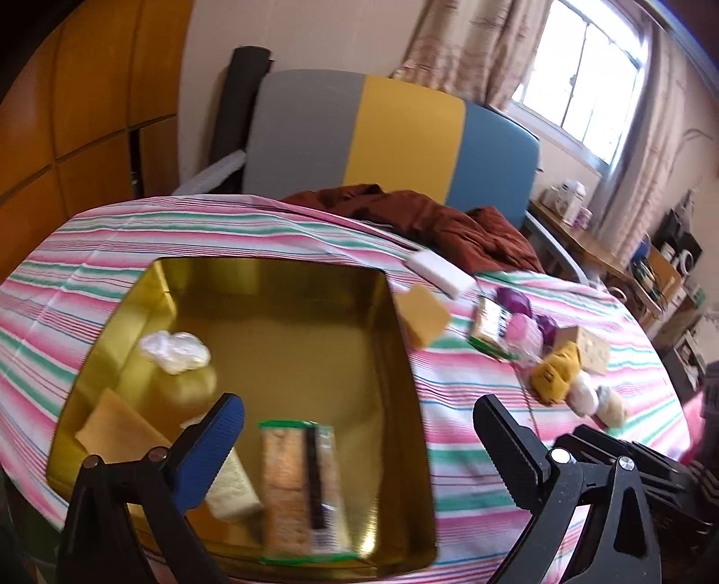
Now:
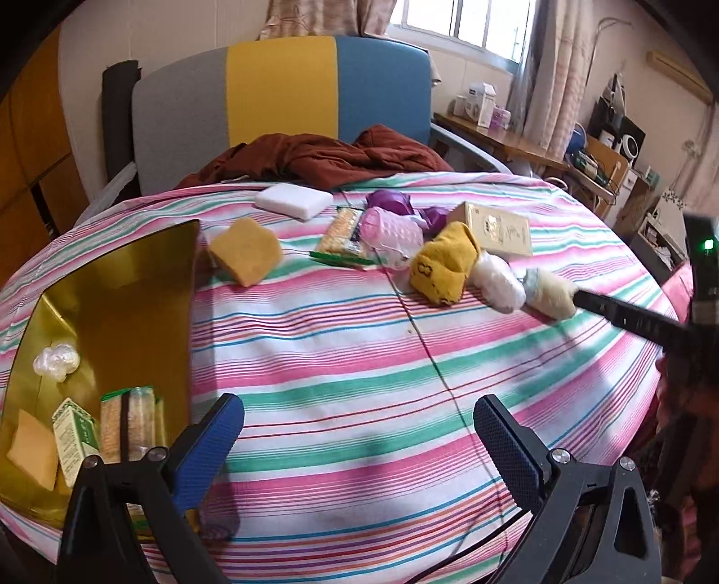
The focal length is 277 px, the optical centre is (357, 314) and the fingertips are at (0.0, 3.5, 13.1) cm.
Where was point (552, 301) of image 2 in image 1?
[612, 414]
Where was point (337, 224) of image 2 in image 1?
[483, 313]
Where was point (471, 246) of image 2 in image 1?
[578, 365]
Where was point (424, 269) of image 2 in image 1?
[549, 376]
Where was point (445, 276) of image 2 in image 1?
[560, 384]
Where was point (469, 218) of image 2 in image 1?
[578, 339]
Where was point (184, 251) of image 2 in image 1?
[355, 293]
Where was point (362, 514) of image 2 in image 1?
[492, 545]
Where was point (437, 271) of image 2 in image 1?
[556, 380]
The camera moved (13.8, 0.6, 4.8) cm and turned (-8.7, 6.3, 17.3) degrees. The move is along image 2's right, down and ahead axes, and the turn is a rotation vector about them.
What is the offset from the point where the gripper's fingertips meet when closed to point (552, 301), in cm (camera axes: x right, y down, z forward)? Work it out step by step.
In image 1: (612, 414)
Lens distortion: too large to triangulate
Estimated depth: about 24.0 cm
Right of the camera: about 20.8 cm
Down from the camera: about -1.3 cm
Offset = (right, down, depth) - fingertips = (20.8, -1.3, 24.0) - (0.0, 3.5, 13.1) = (20.8, -4.8, 10.9) cm
Would closing now pinch that exact spot? no
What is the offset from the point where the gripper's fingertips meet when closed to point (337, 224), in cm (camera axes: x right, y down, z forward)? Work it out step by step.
In image 1: (483, 313)
Lens distortion: too large to triangulate
Estimated depth: about 29.6 cm
Right of the camera: about -2.2 cm
Down from the camera: about -10.0 cm
Offset = (right, down, depth) - fingertips = (-2.2, -10.0, 29.6) - (0.0, 3.5, 13.1) = (-2.2, -13.5, 16.5) cm
Would closing now pinch that exact spot? no
